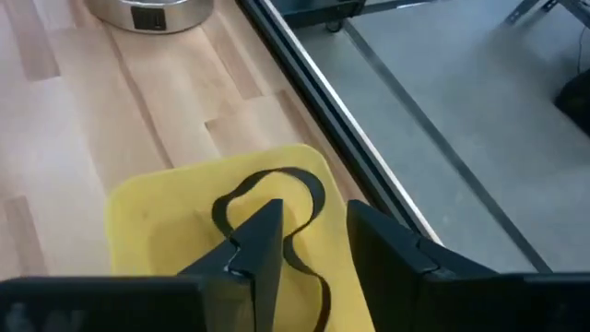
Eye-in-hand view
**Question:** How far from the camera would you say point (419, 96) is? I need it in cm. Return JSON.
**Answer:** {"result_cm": 166}

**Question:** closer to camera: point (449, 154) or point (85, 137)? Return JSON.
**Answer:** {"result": "point (85, 137)"}

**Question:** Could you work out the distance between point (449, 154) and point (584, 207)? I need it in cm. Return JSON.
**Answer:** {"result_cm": 79}

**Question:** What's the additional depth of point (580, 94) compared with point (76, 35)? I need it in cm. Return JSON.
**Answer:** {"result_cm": 153}

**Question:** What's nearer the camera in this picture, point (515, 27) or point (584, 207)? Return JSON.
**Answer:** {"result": "point (584, 207)"}

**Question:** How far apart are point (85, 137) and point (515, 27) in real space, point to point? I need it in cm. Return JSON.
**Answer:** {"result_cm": 294}

